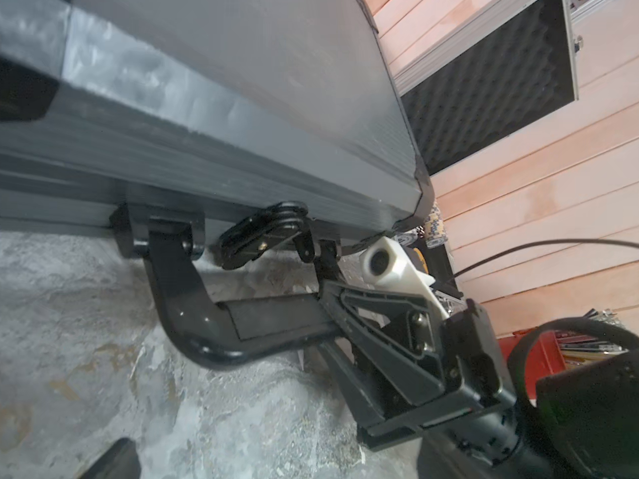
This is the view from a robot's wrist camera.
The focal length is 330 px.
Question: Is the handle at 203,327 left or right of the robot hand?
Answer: Left

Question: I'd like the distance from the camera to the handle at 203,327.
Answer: Approx. 12.5 cm

